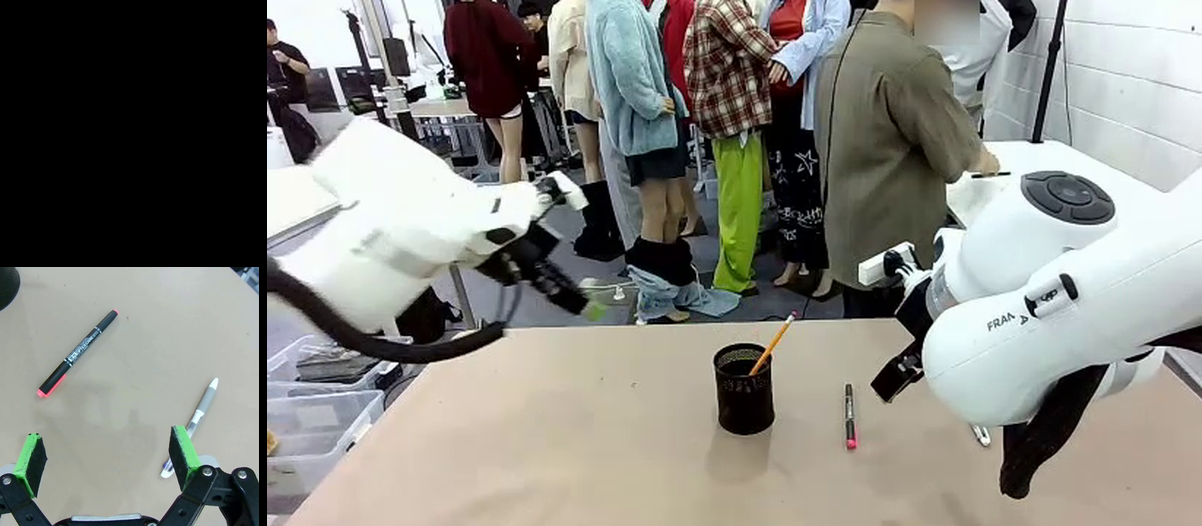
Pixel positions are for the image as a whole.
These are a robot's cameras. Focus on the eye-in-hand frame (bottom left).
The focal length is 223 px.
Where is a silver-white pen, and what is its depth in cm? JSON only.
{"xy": [194, 422], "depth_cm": 25.4}
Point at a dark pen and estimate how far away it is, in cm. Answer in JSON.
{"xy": [77, 353], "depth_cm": 24.0}
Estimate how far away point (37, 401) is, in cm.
23.9
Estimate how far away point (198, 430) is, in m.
0.262
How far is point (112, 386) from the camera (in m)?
0.252
